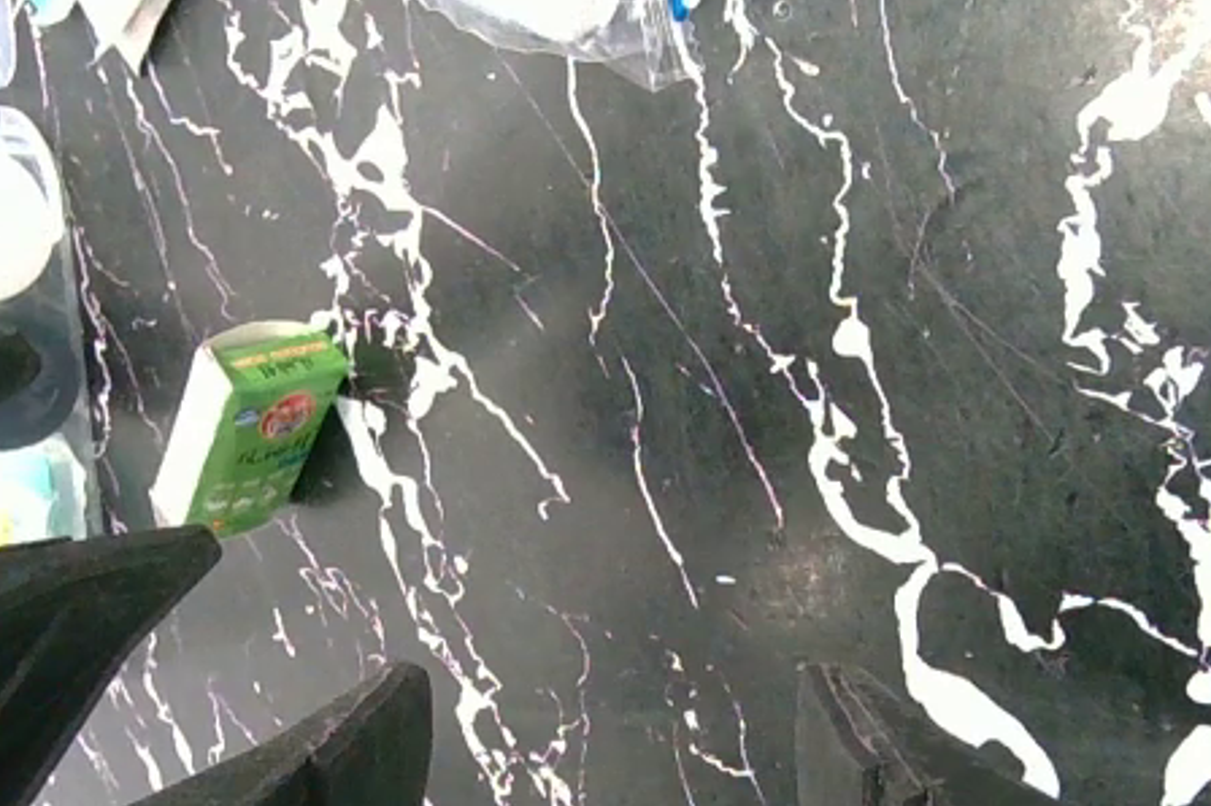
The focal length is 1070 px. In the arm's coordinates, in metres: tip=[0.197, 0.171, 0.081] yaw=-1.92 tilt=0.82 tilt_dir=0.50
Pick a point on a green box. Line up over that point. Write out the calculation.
Green box: at (263, 382)
Where the gripper would land: (844, 548)
Offset right in the image: about -0.138 m
Offset up in the image: about 0.018 m
Image right, in the arm's axes = (cos(yaw), sin(yaw)) = (cos(-1.92), sin(-1.92)) = (-0.342, -0.940)
Image up, in the arm's axes = (-sin(yaw), cos(yaw)) = (0.940, -0.342)
Move = offset right * image right + offset up * image up = -0.138 * (-0.342, -0.940) + 0.018 * (0.940, -0.342) = (0.064, 0.124) m
New position = tip + move = (0.197, 0.171) + (0.064, 0.124) = (0.261, 0.295) m
Length of the move = sqrt(0.064^2 + 0.124^2) = 0.140 m
Lined up before moving (within 0.02 m)? 0.140 >= 0.02, so no
